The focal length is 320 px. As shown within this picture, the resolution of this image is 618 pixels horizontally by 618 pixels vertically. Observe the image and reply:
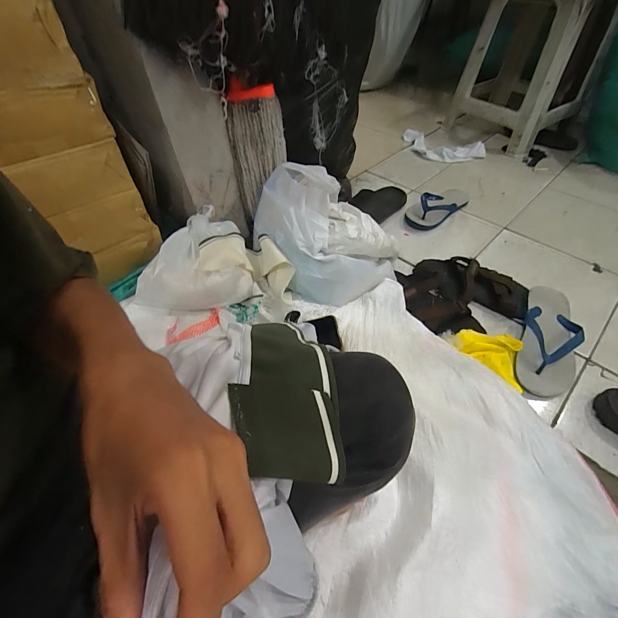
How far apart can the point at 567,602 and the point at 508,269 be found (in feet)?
2.119

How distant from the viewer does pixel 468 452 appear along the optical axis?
0.433 metres

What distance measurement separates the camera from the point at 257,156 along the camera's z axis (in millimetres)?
664

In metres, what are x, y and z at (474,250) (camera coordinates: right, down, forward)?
(0.431, -0.152, 0.823)

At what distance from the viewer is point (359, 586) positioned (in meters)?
0.336

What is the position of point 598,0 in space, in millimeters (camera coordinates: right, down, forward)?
(827, -880, 904)

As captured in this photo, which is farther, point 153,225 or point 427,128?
point 427,128

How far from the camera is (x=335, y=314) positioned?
1.859ft

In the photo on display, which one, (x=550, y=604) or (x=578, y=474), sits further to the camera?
(x=578, y=474)

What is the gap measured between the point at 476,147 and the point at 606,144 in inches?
16.32

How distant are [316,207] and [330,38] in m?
0.306

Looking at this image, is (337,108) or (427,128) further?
(427,128)

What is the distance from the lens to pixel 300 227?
56.8 cm

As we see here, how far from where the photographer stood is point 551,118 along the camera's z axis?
1.068 metres

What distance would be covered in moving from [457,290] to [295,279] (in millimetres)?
385

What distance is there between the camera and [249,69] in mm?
525

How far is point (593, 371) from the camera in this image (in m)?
0.595

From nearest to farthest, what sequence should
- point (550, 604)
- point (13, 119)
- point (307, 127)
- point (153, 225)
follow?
point (550, 604) → point (13, 119) → point (153, 225) → point (307, 127)

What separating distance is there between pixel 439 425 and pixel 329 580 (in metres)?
0.230

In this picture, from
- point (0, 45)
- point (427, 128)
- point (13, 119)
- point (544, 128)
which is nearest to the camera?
point (0, 45)

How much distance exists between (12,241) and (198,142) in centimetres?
44.2

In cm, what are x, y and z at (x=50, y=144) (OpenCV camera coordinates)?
(-37.8, -24.1, 46.3)

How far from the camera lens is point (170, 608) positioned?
13.6 cm
